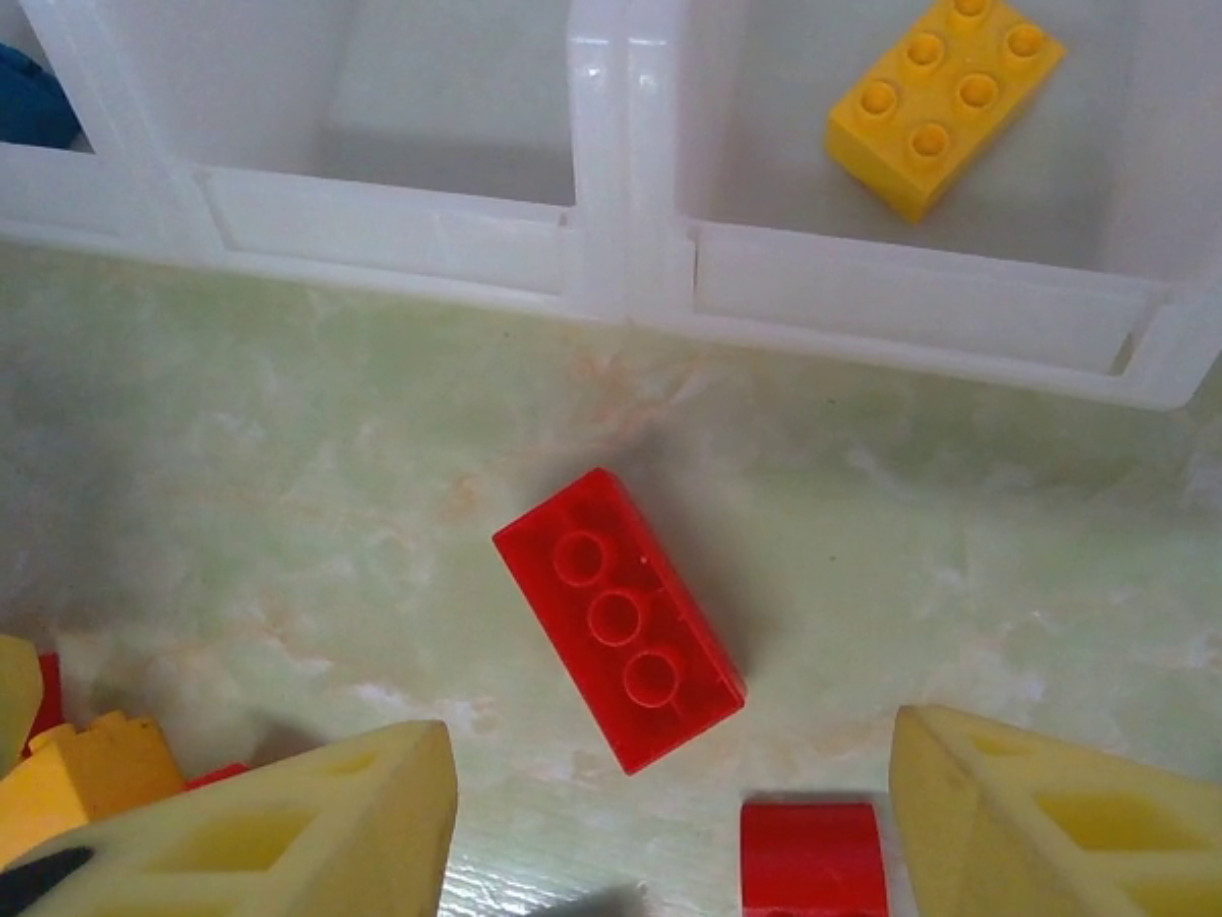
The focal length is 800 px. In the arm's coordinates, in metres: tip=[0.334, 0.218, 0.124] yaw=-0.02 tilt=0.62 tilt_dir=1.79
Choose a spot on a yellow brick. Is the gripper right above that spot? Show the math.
Yellow brick: at (946, 94)
Where the gripper would land: (741, 662)
Offset right in the picture ≈ 0.055 m
Offset up in the picture ≈ 0.130 m
Picture right, in the arm's axes = (cos(yaw), sin(yaw)) = (cos(-0.02), sin(-0.02)) = (1.000, -0.020)
Picture up, in the arm's axes = (-sin(yaw), cos(yaw)) = (0.020, 1.000)
Move = offset right · picture right + offset up · picture up = 0.055 · (1.000, -0.020) + 0.130 · (0.020, 1.000) = (0.058, 0.129) m
New position = tip + move = (0.334, 0.218) + (0.058, 0.129) = (0.392, 0.347) m
Distance to move = √(0.058² + 0.129²) = 0.141 m
Lined up (within 0.02 m)? 0.141 ≥ 0.02, so no
